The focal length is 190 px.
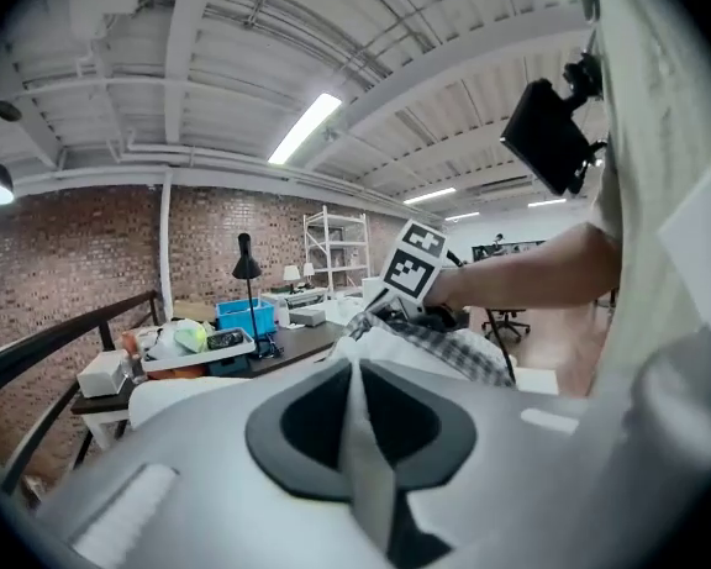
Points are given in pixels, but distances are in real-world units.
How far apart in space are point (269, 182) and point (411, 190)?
369.9 centimetres

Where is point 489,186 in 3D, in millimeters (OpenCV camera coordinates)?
(3731, -2616, 4139)

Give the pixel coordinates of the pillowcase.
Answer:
[457,343]

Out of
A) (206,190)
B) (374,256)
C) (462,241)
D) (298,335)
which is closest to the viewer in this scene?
(298,335)

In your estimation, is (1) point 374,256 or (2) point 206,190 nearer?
(2) point 206,190

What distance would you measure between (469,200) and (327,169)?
4.263 meters

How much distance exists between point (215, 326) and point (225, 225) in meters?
2.098

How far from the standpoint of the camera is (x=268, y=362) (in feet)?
2.149

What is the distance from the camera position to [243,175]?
233.5 centimetres

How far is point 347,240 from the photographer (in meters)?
3.878

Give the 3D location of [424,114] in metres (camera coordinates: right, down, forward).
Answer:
(0.946, -2.257, 1.852)

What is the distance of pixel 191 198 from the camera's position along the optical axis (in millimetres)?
1889

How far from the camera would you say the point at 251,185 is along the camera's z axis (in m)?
2.438

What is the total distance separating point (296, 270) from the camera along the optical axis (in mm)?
2285

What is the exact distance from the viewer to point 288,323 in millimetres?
1073

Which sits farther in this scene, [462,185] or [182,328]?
[462,185]

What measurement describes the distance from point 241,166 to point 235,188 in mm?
394

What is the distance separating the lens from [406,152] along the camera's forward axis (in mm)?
2866
